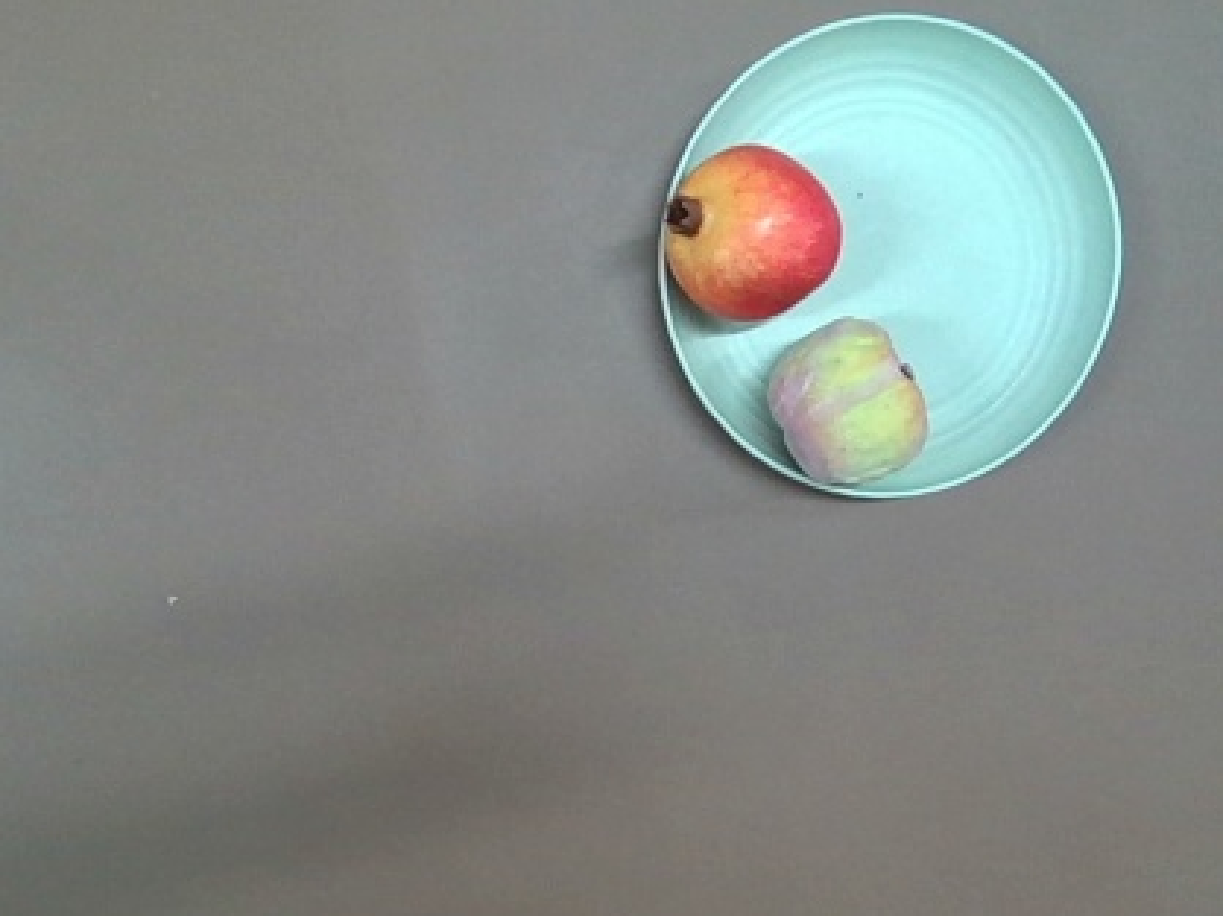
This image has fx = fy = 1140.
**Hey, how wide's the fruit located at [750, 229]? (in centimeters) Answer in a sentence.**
The fruit located at [750, 229] is approximately 7.5 cm in width.

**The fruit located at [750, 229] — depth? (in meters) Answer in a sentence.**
From where the picture was taken, the fruit located at [750, 229] is about 0.483 m away.

